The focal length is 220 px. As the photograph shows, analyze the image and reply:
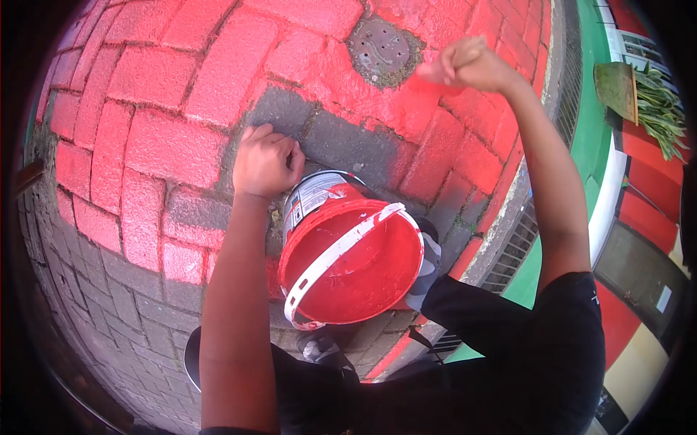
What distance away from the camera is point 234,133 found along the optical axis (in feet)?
0.968

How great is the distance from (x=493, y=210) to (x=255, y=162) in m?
0.640

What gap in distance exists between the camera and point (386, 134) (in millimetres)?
387

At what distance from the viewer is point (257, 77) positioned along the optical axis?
272 mm

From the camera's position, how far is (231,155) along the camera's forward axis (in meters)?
0.306

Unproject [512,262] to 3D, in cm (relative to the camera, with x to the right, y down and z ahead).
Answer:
(74.0, 22.1, 86.0)

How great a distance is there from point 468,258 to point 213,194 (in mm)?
698

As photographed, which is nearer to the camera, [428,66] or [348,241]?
[348,241]

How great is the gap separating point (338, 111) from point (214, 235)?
0.305 m

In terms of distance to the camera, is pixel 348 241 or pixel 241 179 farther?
pixel 241 179

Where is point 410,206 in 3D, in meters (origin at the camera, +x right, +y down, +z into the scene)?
(0.114, -0.020, 0.471)

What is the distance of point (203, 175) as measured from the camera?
0.963 feet

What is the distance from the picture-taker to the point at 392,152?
40.3 cm

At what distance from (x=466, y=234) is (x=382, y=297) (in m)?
0.390

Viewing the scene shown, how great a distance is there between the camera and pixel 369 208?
0.747 ft

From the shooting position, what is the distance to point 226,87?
0.255 meters

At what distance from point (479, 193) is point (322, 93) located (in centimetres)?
47.0

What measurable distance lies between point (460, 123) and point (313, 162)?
1.085ft

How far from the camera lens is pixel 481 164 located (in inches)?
19.68

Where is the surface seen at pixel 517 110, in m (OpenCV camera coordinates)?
(0.209, -0.137, 0.211)
